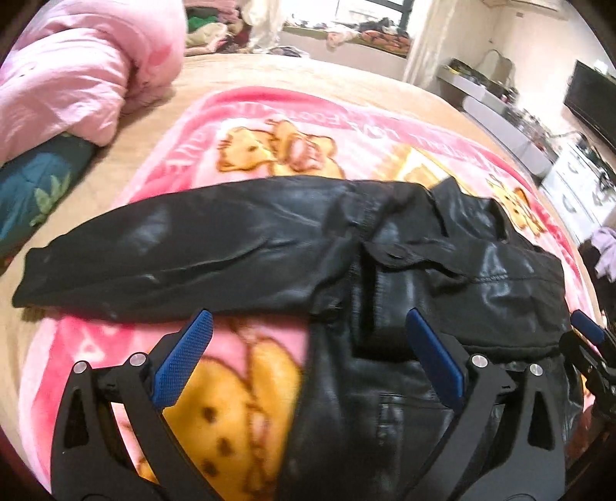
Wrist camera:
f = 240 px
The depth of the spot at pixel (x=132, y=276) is 0.17 meters.
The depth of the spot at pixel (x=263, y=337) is 0.17 meters.
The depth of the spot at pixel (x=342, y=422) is 0.13 meters.
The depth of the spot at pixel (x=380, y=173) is 0.37 meters.
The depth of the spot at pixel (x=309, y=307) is 0.18 meters.
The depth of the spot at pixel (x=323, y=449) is 0.11 meters.
